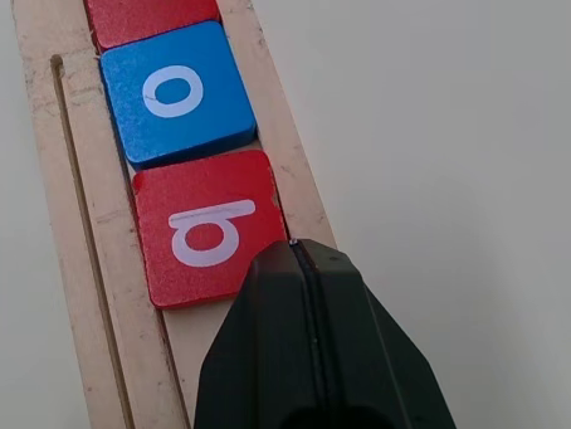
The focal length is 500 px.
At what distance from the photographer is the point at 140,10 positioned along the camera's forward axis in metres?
0.122

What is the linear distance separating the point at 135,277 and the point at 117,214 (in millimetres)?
15

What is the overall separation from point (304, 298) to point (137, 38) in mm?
83

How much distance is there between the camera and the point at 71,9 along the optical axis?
12.7 centimetres

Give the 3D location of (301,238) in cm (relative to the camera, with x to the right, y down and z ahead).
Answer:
(0.3, 0.5, 11.3)

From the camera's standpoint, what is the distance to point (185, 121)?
0.114 m

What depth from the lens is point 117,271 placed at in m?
0.108

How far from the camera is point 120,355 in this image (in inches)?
4.08

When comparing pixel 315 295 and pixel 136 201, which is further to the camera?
pixel 136 201

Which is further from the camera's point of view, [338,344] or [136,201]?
[136,201]

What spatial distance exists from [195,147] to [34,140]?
4.8 centimetres

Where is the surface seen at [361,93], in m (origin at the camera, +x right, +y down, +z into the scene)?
(0.020, -0.033, 0.137)

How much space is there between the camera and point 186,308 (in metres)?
0.105

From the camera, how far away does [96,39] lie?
12.1 centimetres

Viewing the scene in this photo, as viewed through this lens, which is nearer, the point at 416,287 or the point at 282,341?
the point at 282,341

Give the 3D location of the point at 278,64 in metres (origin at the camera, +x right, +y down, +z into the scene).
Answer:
(-0.002, -0.041, 0.137)

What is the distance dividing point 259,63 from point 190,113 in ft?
0.081

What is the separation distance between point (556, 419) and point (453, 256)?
0.043 meters

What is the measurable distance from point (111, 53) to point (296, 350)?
9.0 cm

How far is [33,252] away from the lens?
11.9 cm

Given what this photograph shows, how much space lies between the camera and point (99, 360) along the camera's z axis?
0.104 meters
